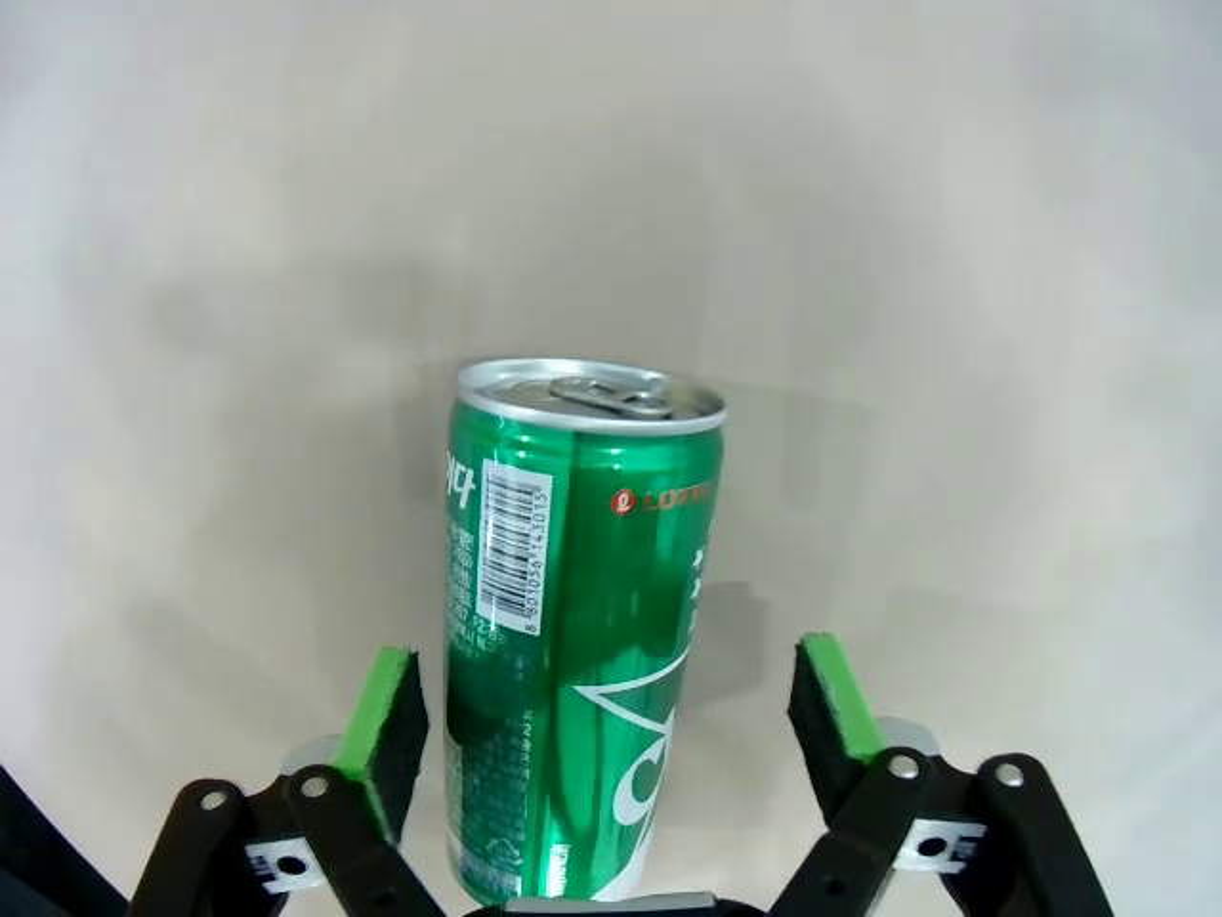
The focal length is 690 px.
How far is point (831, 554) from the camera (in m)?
0.163
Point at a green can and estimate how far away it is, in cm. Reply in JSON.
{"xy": [583, 467], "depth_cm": 10.6}
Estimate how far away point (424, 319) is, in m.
0.149
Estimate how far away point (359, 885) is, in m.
0.073
